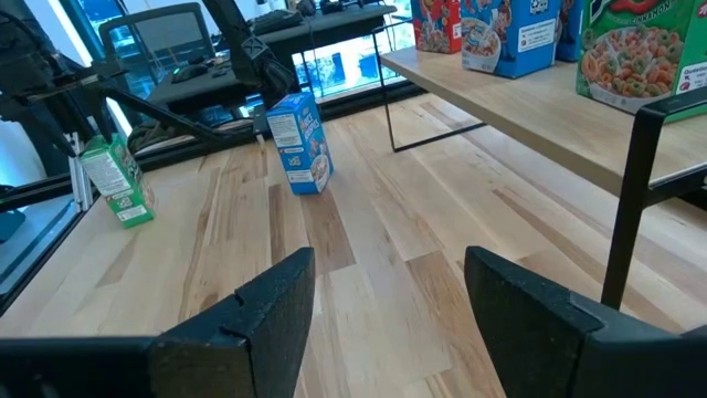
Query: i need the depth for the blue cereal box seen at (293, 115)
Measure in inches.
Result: 17.4 inches
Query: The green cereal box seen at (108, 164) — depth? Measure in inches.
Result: 19.1 inches
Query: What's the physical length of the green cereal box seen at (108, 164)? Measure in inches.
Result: 5.3 inches
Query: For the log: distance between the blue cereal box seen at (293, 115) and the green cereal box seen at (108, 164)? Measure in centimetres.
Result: 26.9 centimetres
